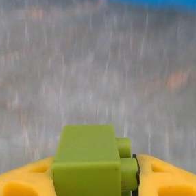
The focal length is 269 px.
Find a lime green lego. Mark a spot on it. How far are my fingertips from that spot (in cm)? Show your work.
Where the fingertips would meet: pixel (102, 169), depth ≈ 9.3 cm
Lime green lego: pixel (89, 175), depth ≈ 7.3 cm
Ahead = object depth − fingertip depth = 7.3 − 9.3 = -2.0 cm
Right of the fingertips ≈ -0.4 cm
Down from the fingertips ≈ -0.6 cm
Distance = √(ahead² + right² + down²) = √((-2.0)² + (-0.4)² + (-0.6)²) = 2.1 cm
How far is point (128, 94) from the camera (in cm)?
24.1
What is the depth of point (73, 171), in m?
0.07
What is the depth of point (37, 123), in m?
0.26
